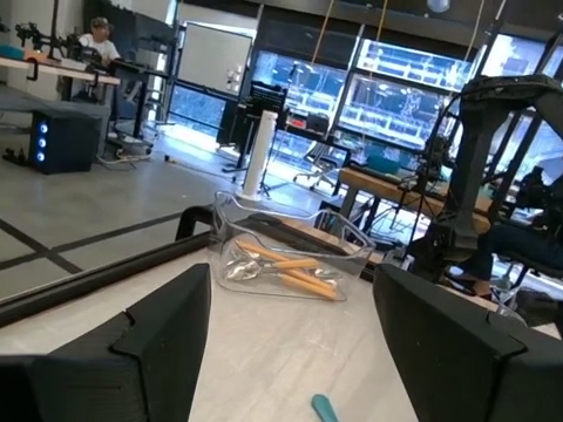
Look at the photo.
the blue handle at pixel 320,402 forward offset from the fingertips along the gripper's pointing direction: 0.21 metres
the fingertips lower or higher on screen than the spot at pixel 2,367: higher
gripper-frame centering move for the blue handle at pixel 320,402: 0.06 metres to the right and 0.27 metres down
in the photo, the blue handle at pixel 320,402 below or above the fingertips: below
